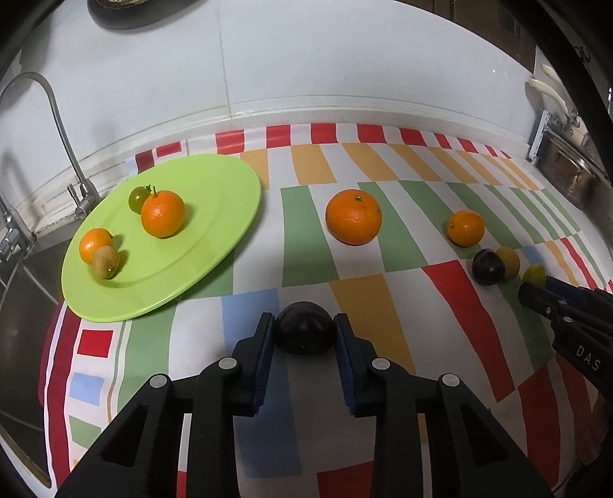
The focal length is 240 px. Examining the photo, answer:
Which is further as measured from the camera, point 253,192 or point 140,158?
point 140,158

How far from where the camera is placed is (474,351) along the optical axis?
0.362 feet

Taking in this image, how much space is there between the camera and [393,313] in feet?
0.436

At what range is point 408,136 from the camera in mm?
314

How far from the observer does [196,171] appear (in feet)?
0.758

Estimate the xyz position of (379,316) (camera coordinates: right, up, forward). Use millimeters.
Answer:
(45, -34, 132)

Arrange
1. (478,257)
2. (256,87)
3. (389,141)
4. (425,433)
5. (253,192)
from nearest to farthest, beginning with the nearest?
(425,433), (478,257), (253,192), (256,87), (389,141)

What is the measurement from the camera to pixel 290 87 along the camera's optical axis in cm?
26.7

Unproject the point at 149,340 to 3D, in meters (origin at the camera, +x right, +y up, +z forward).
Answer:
(-0.099, -0.051, 0.121)

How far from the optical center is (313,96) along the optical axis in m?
0.284

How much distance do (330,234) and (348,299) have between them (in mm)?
57

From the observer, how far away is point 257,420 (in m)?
0.095

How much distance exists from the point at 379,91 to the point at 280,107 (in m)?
0.157

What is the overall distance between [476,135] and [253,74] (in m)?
0.427

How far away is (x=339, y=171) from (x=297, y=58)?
0.609ft

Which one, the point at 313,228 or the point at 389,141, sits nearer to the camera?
the point at 313,228

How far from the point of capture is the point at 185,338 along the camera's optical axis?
124 millimetres

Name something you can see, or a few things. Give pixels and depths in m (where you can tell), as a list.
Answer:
- green plate (215, 215): 0.186 m
- large orange (353, 217): 0.152 m
- sink faucet (58, 126)
- dark plum (303, 331): 0.103 m
